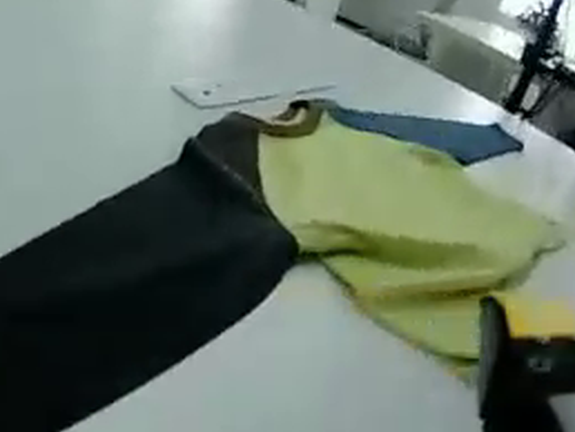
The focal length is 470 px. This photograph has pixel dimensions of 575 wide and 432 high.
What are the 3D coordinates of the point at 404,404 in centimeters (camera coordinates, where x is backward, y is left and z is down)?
(-26.7, -7.4, 11.8)

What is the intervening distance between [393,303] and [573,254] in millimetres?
324

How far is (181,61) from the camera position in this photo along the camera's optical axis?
1.937ft

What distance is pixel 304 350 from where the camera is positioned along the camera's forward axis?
279 millimetres

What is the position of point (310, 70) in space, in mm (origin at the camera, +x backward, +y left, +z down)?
(-729, -41, -231)

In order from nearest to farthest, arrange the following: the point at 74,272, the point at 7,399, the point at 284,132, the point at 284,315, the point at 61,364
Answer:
the point at 7,399 → the point at 61,364 → the point at 74,272 → the point at 284,315 → the point at 284,132

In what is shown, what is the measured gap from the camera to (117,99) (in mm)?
446

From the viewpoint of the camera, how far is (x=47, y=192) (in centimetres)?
30.2

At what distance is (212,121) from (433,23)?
2.329m

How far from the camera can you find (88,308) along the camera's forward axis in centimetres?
24.2

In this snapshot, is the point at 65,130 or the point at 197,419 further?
the point at 65,130

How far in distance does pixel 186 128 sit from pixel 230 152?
6.1cm

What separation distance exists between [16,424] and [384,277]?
262 millimetres

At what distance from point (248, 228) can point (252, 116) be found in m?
0.172

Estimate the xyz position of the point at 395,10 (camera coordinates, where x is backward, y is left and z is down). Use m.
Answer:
(-4.979, -1.326, -2.296)

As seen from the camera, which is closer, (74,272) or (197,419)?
(197,419)

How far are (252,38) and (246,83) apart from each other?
0.786 feet

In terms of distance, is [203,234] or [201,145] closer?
[203,234]

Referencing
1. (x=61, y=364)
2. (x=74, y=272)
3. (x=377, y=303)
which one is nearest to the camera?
(x=61, y=364)

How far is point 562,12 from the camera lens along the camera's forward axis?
3.241 feet

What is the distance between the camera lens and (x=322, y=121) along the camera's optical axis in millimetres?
544

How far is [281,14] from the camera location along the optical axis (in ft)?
3.437

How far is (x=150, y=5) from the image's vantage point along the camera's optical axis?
0.771m
